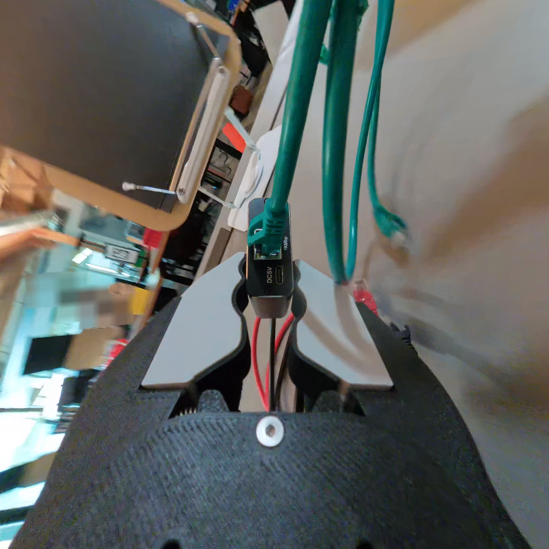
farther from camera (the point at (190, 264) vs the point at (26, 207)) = point at (26, 207)
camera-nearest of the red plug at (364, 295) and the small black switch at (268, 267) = small black switch
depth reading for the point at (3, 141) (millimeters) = 377
